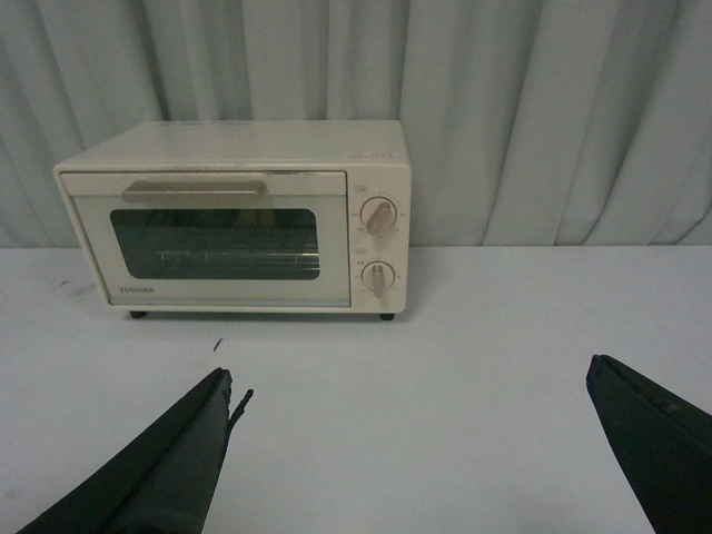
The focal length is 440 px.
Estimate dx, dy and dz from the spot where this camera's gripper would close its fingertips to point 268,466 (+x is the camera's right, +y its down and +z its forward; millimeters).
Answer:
(-82, 142, 273)

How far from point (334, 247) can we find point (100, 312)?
329 mm

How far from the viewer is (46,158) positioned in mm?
612

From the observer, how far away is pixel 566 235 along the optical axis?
2.198 feet

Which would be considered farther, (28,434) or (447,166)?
(447,166)

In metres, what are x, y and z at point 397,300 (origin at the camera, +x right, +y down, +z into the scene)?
(0.046, 0.032, 0.498)

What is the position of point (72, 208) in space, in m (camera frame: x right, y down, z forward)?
(-0.287, -0.064, 0.443)

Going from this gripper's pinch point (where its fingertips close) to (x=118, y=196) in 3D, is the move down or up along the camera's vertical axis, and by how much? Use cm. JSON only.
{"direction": "up", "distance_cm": 9.8}

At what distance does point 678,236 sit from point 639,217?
89 mm

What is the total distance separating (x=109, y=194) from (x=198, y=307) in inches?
5.85

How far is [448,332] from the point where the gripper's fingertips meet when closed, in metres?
0.449

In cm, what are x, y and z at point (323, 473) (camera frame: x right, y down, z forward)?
(-2.8, 16.8, 36.8)

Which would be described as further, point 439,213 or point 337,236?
point 439,213

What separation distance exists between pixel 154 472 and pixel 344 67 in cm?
53.6

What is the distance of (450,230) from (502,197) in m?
0.087

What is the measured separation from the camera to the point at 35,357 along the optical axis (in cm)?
48.8

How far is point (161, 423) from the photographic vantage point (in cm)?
7.8

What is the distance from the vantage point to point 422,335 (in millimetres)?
525

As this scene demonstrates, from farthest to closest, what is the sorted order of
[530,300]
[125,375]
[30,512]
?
1. [530,300]
2. [125,375]
3. [30,512]

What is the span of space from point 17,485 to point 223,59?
1.602 ft

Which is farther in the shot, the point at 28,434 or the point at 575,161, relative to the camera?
the point at 575,161

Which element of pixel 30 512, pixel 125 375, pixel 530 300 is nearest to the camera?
pixel 30 512

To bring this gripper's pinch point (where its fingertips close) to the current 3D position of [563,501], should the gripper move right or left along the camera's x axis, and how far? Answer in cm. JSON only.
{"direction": "right", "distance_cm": 15.5}

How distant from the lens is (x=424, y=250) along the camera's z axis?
71.7 cm

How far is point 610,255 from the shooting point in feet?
2.307

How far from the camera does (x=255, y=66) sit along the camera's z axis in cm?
53.5

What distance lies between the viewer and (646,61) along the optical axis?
21.64 inches
